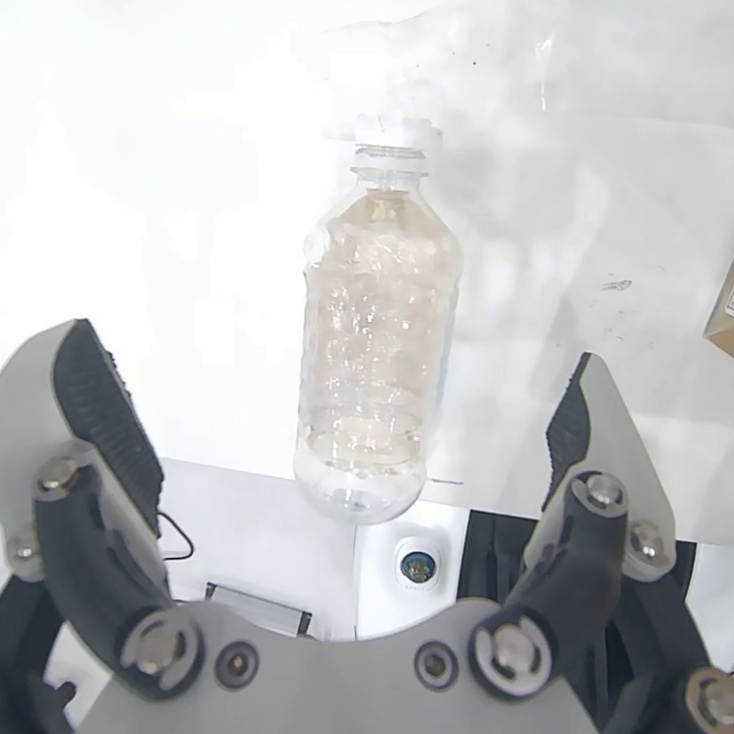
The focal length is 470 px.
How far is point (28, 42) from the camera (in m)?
0.223
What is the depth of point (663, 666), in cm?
6.5
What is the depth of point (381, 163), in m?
0.179
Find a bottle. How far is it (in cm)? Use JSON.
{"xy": [384, 263], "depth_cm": 18.1}
